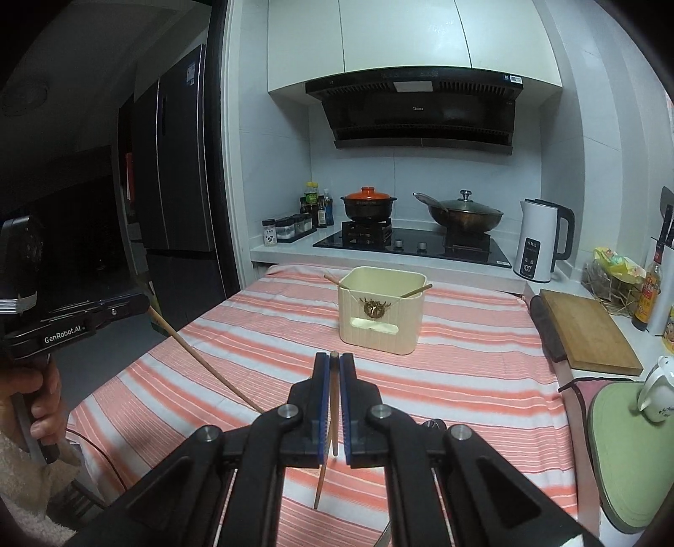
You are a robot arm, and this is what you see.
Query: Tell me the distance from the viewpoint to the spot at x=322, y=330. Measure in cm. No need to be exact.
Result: 55 centimetres
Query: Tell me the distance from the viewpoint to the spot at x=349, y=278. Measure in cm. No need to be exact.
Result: 53 centimetres
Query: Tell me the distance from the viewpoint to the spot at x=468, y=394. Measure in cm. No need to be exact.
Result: 35 centimetres
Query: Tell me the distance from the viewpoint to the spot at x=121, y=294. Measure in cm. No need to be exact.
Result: 15 centimetres
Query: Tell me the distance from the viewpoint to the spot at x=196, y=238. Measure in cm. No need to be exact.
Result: 103 centimetres
